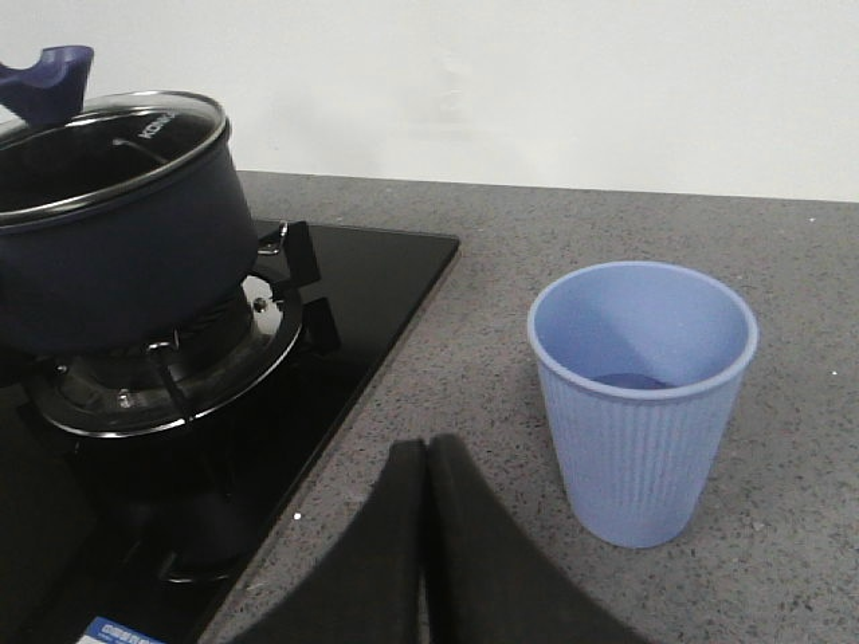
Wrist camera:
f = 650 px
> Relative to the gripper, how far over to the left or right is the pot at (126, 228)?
left by 0.144 m
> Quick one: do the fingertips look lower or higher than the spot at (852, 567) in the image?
higher
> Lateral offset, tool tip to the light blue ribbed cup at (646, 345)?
right by 0.098 m
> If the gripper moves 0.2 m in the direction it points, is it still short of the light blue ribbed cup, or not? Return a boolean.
false
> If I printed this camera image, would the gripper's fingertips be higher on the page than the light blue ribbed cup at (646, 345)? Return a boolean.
false
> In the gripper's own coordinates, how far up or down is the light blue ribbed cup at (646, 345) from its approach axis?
down by 0.049 m
